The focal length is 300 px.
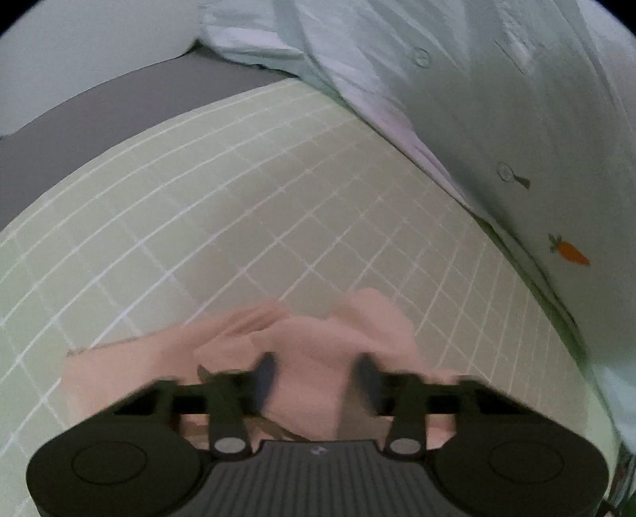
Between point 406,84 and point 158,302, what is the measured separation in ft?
1.293

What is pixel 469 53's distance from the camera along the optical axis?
0.234 meters

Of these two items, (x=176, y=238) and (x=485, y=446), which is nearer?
(x=485, y=446)

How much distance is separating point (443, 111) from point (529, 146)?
123 mm

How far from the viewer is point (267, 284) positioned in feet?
0.756

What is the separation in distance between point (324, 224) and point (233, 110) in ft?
0.638

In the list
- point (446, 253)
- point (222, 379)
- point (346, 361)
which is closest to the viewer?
point (222, 379)

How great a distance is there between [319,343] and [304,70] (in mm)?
425

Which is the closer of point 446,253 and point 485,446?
point 485,446

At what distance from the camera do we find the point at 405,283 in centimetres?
28.0

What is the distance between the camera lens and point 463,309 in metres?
0.296

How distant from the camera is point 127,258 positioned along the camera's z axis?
19.7 centimetres

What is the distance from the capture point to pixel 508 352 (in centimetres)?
29.8

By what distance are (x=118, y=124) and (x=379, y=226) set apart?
0.325 meters

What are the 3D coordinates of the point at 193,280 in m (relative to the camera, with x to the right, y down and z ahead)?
(-0.093, -0.001, 0.210)

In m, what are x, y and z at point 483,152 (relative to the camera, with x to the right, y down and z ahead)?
(0.221, -0.172, 0.315)

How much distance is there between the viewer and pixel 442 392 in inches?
3.25

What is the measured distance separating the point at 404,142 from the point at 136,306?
1.285 ft

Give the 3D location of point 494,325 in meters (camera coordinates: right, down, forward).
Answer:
(0.216, 0.052, 0.306)

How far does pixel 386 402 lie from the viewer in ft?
0.291

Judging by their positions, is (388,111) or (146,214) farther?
(388,111)

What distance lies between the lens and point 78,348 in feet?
0.511

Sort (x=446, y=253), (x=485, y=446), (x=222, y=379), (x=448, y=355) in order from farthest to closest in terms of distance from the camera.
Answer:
1. (x=446, y=253)
2. (x=448, y=355)
3. (x=222, y=379)
4. (x=485, y=446)
